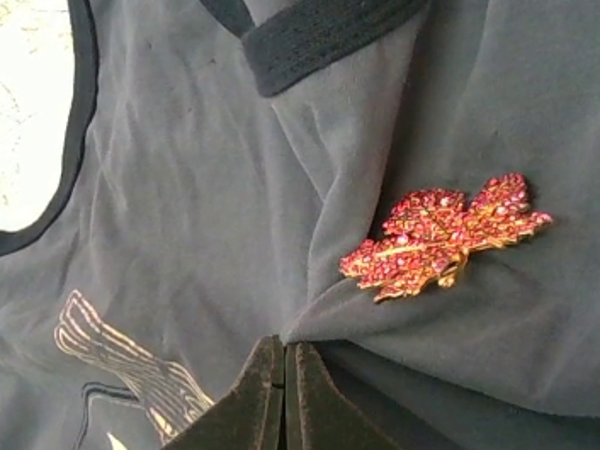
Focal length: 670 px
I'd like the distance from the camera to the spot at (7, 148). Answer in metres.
Close to 0.317 metres.
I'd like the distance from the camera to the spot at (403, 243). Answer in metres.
Close to 0.141 metres.
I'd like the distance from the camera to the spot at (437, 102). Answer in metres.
Close to 0.147 metres.
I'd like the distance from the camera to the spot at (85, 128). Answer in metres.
Close to 0.257 metres.
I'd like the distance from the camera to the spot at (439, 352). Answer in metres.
Close to 0.134 metres.
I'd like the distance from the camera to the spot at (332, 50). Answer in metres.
Close to 0.145 metres.
